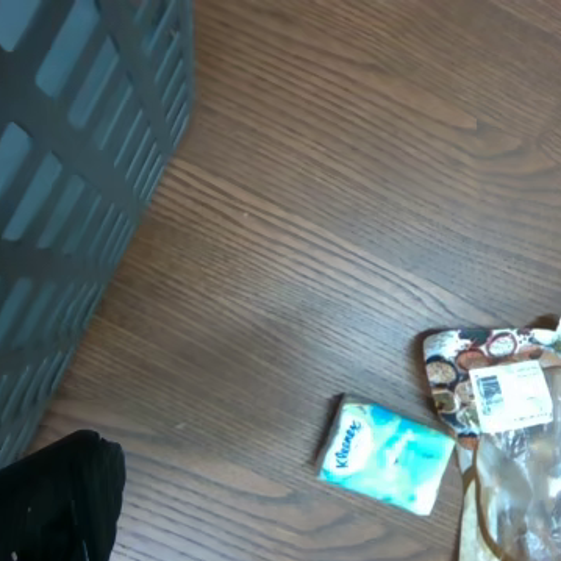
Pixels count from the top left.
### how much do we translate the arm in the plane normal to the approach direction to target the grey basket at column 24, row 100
Left: 8.2 centimeters / up: 5.8 centimeters.

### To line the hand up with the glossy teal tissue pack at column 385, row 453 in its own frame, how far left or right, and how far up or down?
Right: 2.0 centimeters / down: 15.8 centimeters.

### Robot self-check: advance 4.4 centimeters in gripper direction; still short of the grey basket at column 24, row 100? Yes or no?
Yes.

